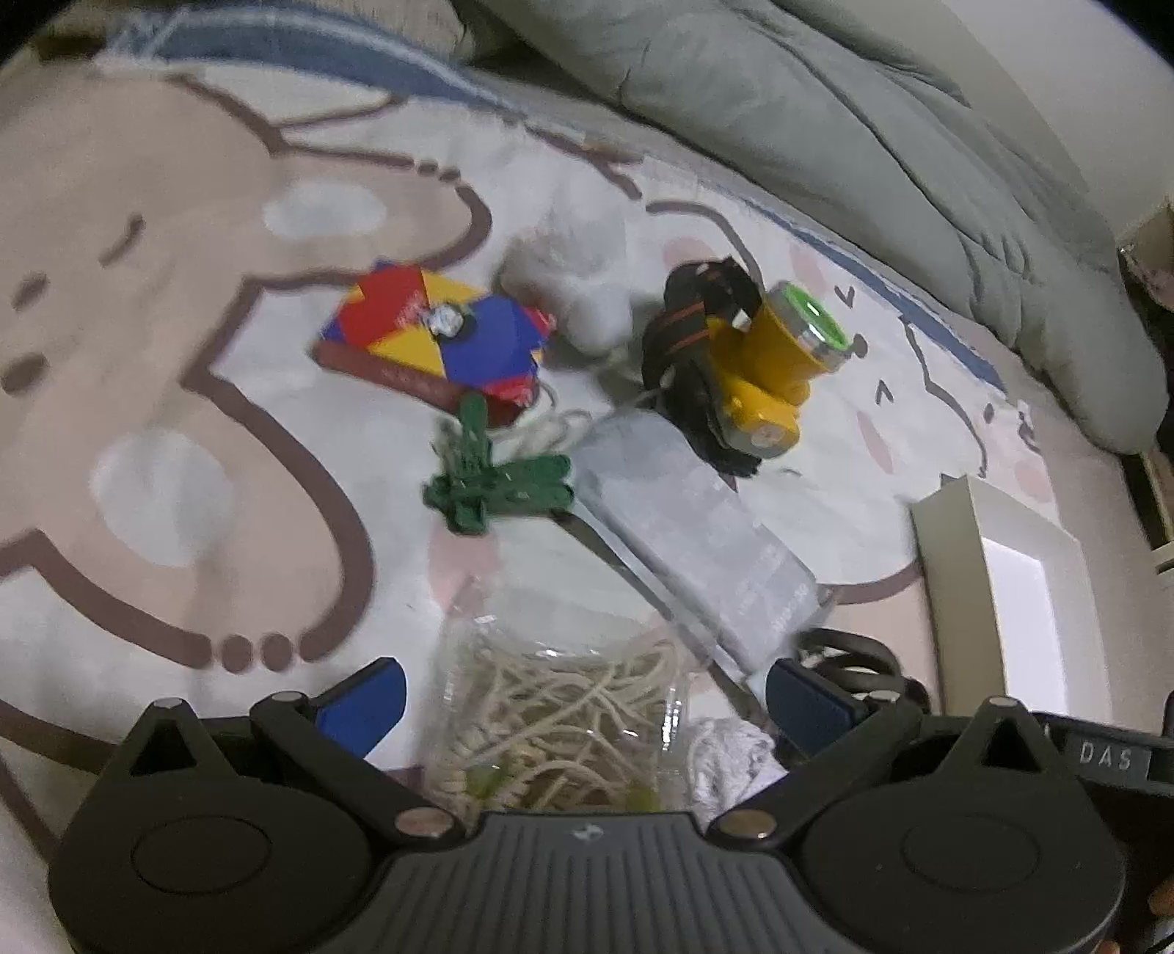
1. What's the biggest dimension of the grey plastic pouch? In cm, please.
about 12.6 cm
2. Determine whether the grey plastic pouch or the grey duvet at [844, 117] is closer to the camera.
the grey plastic pouch
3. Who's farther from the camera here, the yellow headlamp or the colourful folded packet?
the yellow headlamp
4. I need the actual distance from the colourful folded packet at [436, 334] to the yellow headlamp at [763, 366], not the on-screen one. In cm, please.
about 14.9 cm
